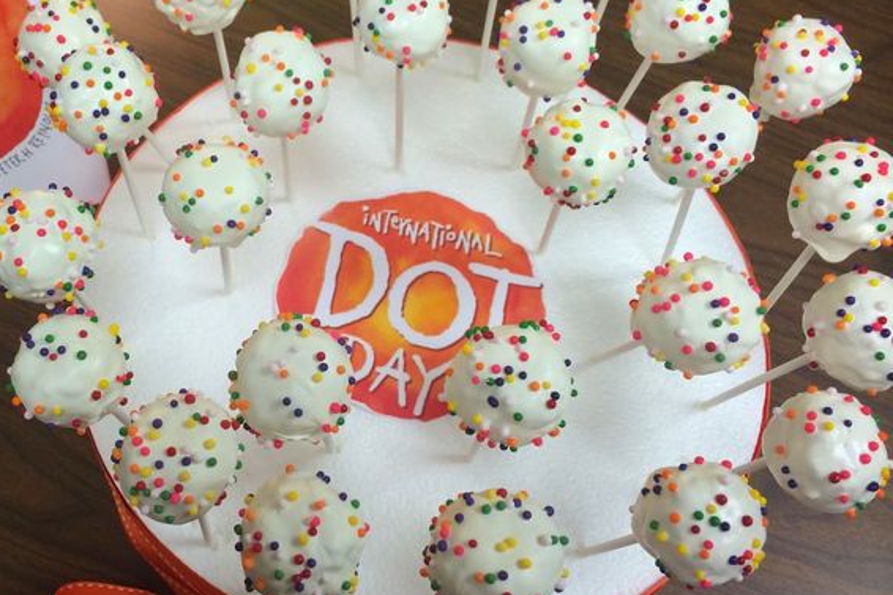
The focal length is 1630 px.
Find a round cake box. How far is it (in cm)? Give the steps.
Position in the image: (409, 340)
Opposite edges: (139, 155), (660, 576)
Apparent span = √((660 − 139)² + (576 − 155)²) = 670 px
True span ≈ 24.3 cm
Depth = focal length × true span / apparent span = 1630 × 24.3 / 670 = 59.1 cm
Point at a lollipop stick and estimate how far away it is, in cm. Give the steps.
Position in the image: (759, 381)
Opposite edges: (701, 407), (811, 355)
Apparent span = √((811 − 701)² + (407 − 355)²) = 122 px
True span ≈ 4.1 cm
Depth = focal length × true span / apparent span = 1630 × 4.1 / 122 = 54.8 cm
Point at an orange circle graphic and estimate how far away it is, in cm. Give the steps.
Position in the image: (406, 289)
Opposite edges: (276, 289), (541, 292)
Apparent span = √((541 − 276)² + (292 − 289)²) = 265 px
True span ≈ 9.7 cm
Depth = focal length × true span / apparent span = 1630 × 9.7 / 265 = 59.7 cm
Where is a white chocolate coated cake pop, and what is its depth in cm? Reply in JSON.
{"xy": [302, 542], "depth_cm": 50.1}
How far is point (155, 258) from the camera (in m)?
0.606
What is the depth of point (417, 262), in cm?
60.2
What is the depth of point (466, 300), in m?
0.595
